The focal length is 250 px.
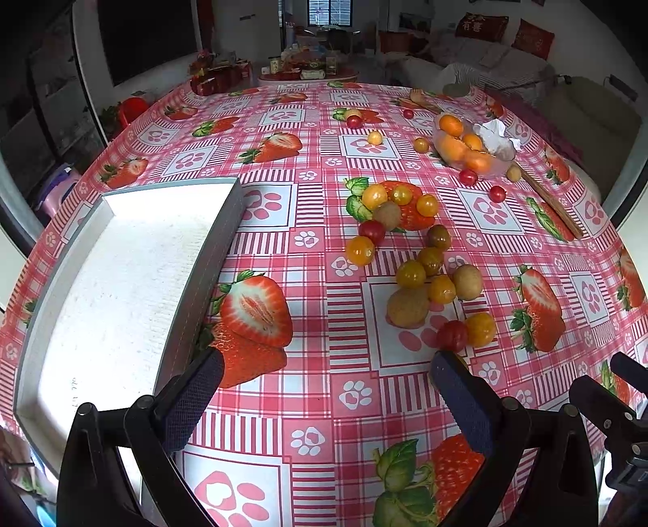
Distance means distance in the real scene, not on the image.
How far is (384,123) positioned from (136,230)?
0.383 m

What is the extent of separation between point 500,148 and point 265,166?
0.335m

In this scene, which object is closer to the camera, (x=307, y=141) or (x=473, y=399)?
(x=473, y=399)

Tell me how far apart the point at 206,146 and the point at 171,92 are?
0.284m

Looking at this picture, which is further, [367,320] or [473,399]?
[367,320]

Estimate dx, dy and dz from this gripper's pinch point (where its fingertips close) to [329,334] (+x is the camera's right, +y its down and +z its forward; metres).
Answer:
(0.002, 0.002, 0.028)

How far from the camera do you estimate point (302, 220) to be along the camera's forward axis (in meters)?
0.215

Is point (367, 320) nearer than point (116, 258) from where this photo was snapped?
Yes

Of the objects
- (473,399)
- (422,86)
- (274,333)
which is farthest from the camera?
(422,86)

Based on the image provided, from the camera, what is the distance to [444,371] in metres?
0.092

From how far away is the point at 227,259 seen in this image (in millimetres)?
190

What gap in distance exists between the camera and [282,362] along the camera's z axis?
148 mm

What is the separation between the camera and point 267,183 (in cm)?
24.5

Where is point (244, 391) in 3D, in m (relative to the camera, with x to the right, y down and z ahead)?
(-0.050, 0.070, 0.136)

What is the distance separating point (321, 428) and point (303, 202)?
7.50 inches

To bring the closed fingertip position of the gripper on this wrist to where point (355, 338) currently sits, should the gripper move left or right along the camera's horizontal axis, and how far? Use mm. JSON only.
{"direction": "right", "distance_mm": 19}

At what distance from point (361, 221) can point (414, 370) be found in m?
0.131

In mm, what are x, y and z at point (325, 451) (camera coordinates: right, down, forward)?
(-1, 99, 118)

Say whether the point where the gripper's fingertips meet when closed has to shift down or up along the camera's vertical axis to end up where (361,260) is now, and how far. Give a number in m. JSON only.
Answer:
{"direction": "up", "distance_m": 0.047}

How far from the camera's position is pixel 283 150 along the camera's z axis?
28.6cm

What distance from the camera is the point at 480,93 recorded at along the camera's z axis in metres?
0.427

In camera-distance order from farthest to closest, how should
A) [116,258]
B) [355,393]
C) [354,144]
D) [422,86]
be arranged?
1. [422,86]
2. [354,144]
3. [116,258]
4. [355,393]

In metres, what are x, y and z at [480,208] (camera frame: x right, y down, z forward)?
(0.173, -0.077, 0.234)

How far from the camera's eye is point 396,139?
0.312 m

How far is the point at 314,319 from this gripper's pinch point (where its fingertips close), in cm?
3.6

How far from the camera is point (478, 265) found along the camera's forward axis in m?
0.189

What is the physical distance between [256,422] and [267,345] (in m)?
0.051
